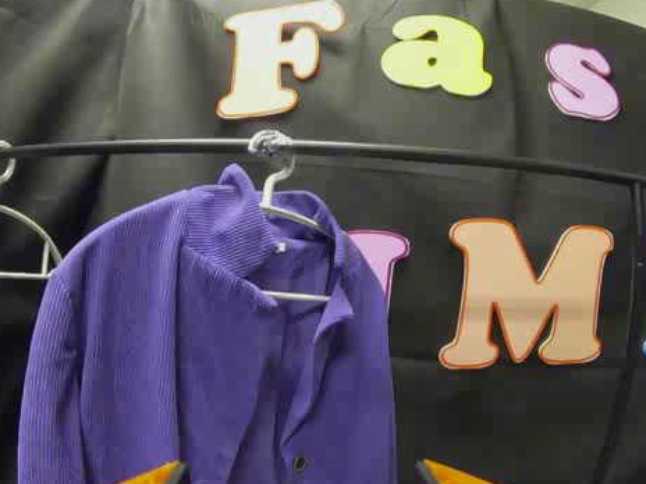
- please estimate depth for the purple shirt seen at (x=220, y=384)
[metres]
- around 0.382 m
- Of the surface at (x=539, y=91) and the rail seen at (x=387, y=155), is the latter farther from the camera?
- no
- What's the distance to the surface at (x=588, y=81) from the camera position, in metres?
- around 0.794 m
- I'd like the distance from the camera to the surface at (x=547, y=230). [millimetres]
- around 744 mm
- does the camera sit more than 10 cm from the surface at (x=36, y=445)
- yes
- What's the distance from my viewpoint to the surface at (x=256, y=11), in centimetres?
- around 86.8 cm
